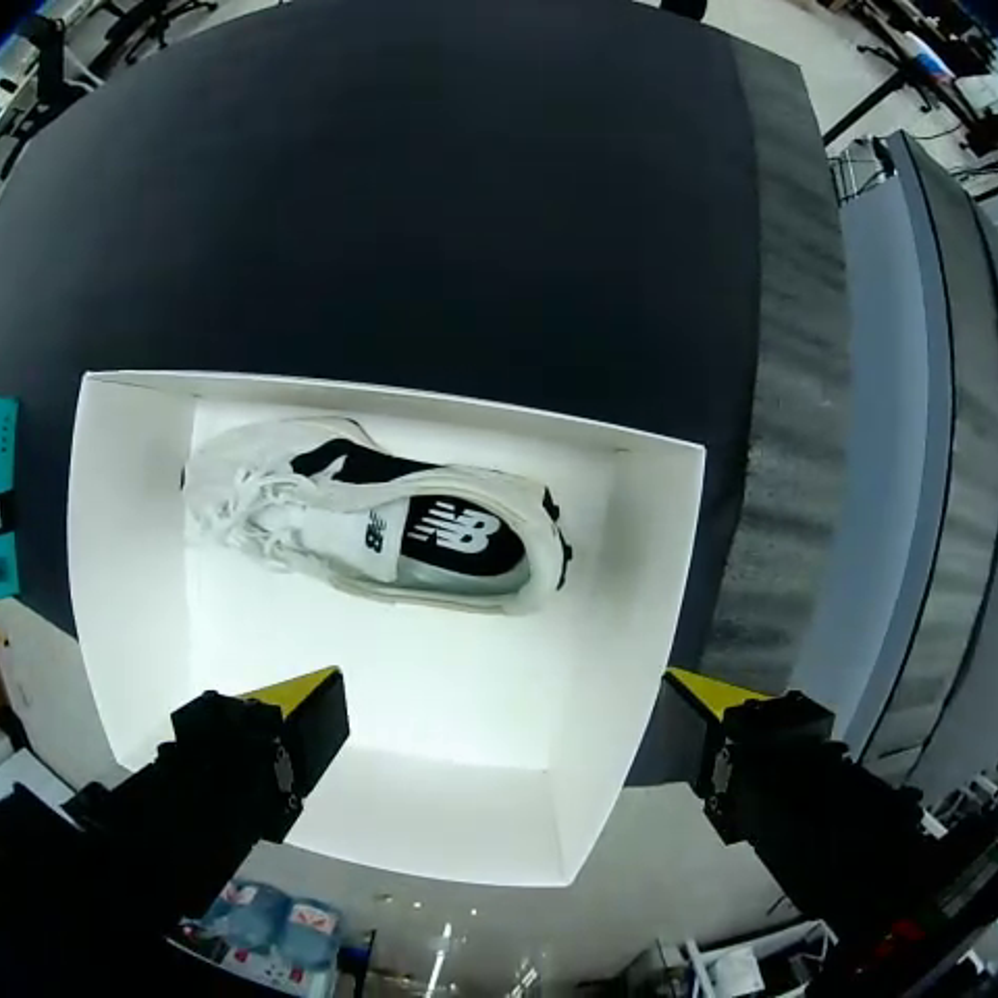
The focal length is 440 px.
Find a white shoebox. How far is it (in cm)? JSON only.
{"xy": [479, 770], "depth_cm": 35.0}
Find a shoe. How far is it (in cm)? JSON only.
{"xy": [308, 497], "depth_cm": 24.3}
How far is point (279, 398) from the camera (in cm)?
27.8
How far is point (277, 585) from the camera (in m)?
0.334
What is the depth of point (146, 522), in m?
0.270
